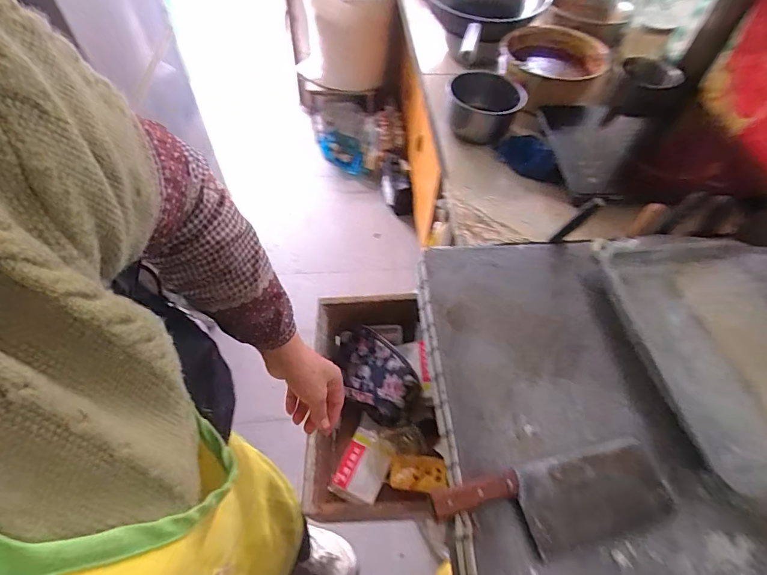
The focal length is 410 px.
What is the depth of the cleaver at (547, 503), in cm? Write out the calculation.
Opposite edges: (436, 515), (648, 452)
Physical span ≈ 26.7 cm
Apparent span = √((648 − 436)² + (515 − 452)²) = 221 px
Depth = focal length × physical span ÷ apparent span = 410 × 26.7 ÷ 221 = 49.5 cm
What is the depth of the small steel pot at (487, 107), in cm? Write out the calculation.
Opposite edges: (449, 101), (526, 101)
Physical span ≈ 18.4 cm
Apparent span = 526 − 449 = 77 px
Depth = focal length × physical span ÷ apparent span = 410 × 18.4 ÷ 77 = 98.0 cm
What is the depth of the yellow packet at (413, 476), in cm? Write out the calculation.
Opposite edges: (388, 474), (447, 480)
Physical span ≈ 9.8 cm
Apparent span = √((447 − 388)² + (480 − 474)²) = 59 px
Depth = focal length × physical span ÷ apparent span = 410 × 9.8 ÷ 59 = 68.1 cm
